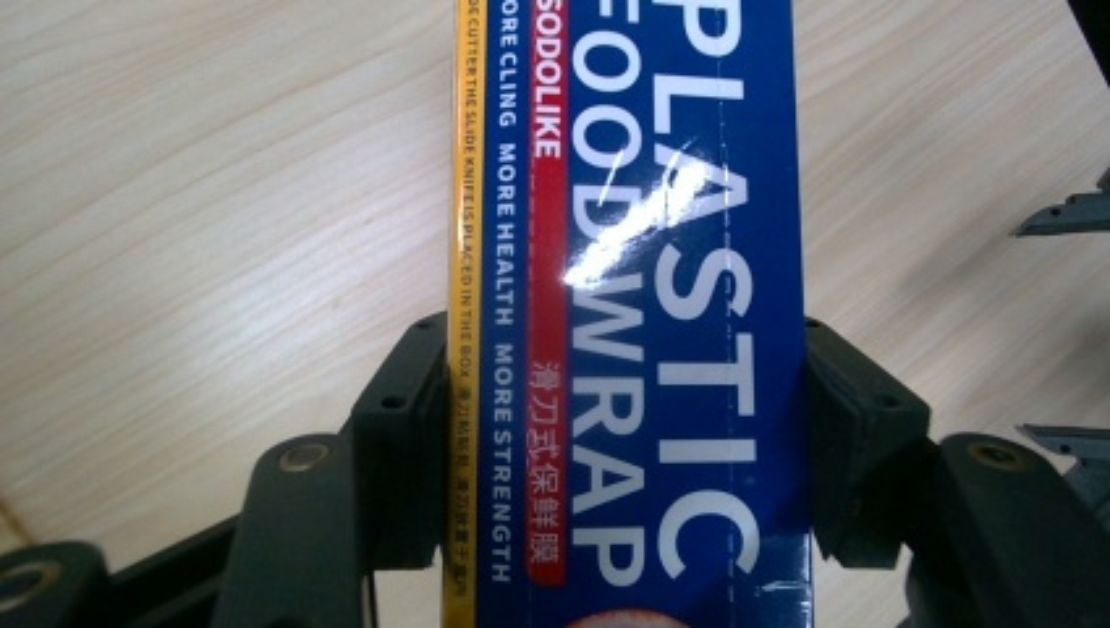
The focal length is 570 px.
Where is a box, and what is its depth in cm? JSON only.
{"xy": [629, 519], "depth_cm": 8.5}
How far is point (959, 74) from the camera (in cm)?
29.7
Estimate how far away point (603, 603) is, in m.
0.083
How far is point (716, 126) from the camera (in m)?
0.092
